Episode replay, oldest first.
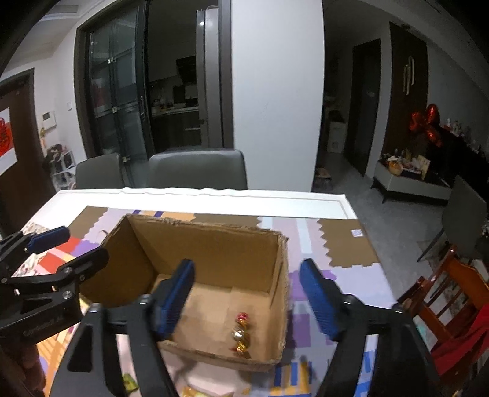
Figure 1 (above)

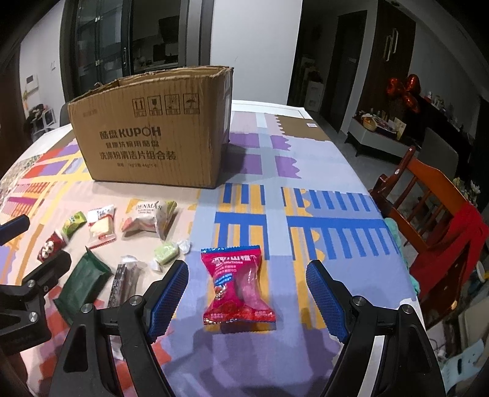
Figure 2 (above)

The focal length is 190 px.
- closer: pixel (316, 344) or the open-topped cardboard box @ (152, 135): pixel (316, 344)
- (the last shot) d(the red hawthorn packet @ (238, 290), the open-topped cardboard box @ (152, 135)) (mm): 195
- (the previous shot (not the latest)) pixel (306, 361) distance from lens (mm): 206
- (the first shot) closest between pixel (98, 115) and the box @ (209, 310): box @ (209, 310)
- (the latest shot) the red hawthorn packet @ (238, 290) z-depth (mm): 142
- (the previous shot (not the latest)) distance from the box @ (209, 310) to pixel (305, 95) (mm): 1270
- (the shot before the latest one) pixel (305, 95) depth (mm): 1030
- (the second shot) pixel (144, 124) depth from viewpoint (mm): 181
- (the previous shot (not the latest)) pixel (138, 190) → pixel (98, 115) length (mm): 1498
